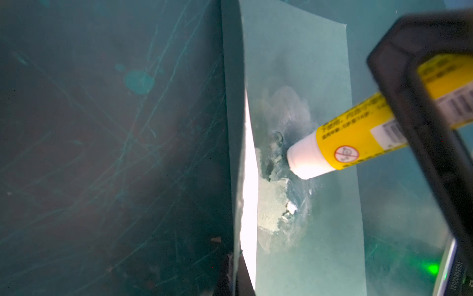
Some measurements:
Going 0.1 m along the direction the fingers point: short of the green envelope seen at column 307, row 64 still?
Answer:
No
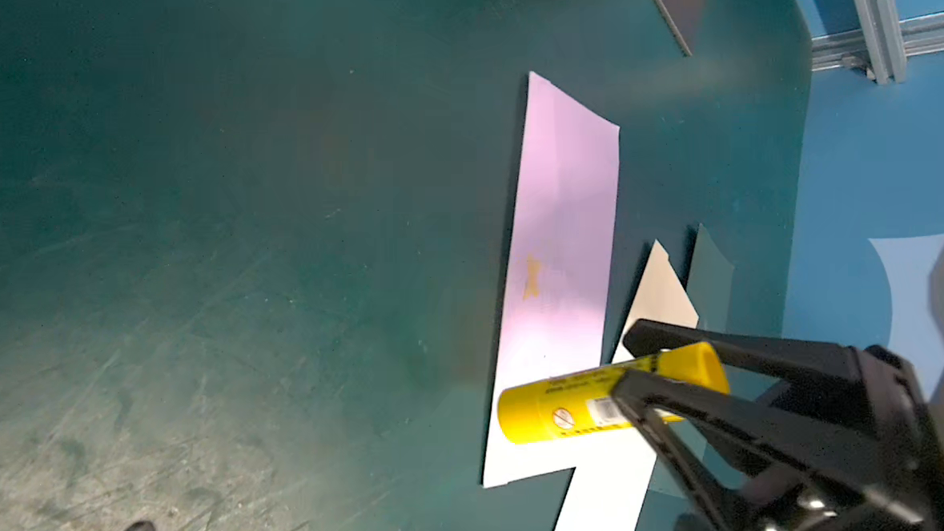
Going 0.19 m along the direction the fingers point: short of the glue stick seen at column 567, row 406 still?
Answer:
No
